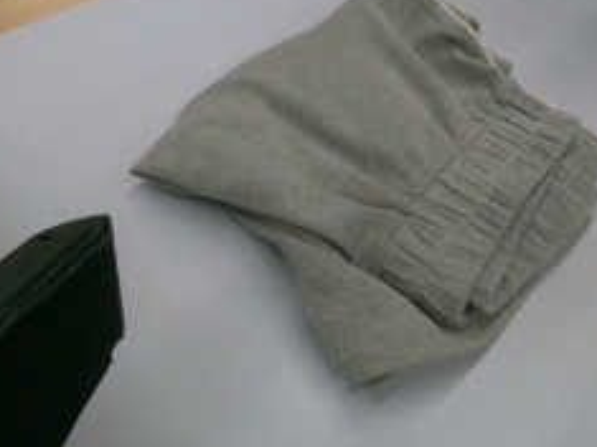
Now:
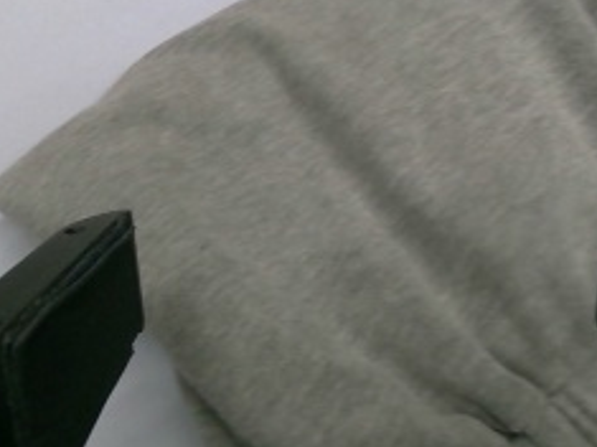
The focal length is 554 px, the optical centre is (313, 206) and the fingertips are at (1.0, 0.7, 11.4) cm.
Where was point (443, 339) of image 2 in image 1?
[368, 187]
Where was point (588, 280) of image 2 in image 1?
[426, 154]
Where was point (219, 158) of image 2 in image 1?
[247, 138]
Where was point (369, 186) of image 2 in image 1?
[322, 140]
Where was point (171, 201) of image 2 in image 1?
[229, 159]
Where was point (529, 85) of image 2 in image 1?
[390, 84]
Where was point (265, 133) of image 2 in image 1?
[266, 125]
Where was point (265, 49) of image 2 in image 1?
[255, 89]
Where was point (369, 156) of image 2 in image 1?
[319, 126]
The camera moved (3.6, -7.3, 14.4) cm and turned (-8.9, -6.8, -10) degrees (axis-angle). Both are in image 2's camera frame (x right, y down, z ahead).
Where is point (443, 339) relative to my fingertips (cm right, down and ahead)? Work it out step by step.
Match in image 1: (368, 187)
Lens distortion: small
With the camera's turn undone = (368, 187) rotated by (8.9, 6.8, 10) degrees = (447, 115)
Disparity in y = 115 - 339 = -224 px
Pixels from centre = 115 - 206 = -91 px
Depth = (focal length * move down - pixels from centre * move ahead) / disparity = (554 * (-7.3) - (-91) * 14.4) / (-224) = (-4044.2 - (-1310.4)) / (-224) = -2733.8 / (-224) = 12.2 cm
Right of the camera = (x - centre x) * depth / focal length = (443 - 313) * 12.2 / 554 = 2.9 cm
Down from the camera = (y - centre y) * depth / focal length = (339 - 206) * 12.2 / 554 = 2.9 cm
Offset = (right, down, depth) - fingertips = (2.9, 2.9, 12.2) - (1.0, 0.7, 11.4) = (1.9, 2.2, 0.8) cm
If I closed now, would that point be between the fingertips? no
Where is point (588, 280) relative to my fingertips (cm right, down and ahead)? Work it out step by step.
Match in image 1: (426, 154)
Lens distortion: small
With the camera's turn undone = (426, 154) rotated by (8.9, 6.8, 10) degrees = (516, 90)
Disparity in y = 90 - 280 = -190 px
Pixels from centre = 90 - 206 = -116 px
Depth = (focal length * move down - pixels from centre * move ahead) / disparity = (554 * (-7.3) - (-116) * 14.4) / (-190) = (-4044.2 - (-1670.4)) / (-190) = -2373.8 / (-190) = 12.5 cm
Right of the camera = (x - centre x) * depth / focal length = (588 - 313) * 12.5 / 554 = 6.2 cm
Down from the camera = (y - centre y) * depth / focal length = (280 - 206) * 12.5 / 554 = 1.7 cm
Offset = (right, down, depth) - fingertips = (6.2, 1.7, 12.5) - (1.0, 0.7, 11.4) = (5.2, 1.0, 1.1) cm
If I closed now, would that point be between the fingertips? no
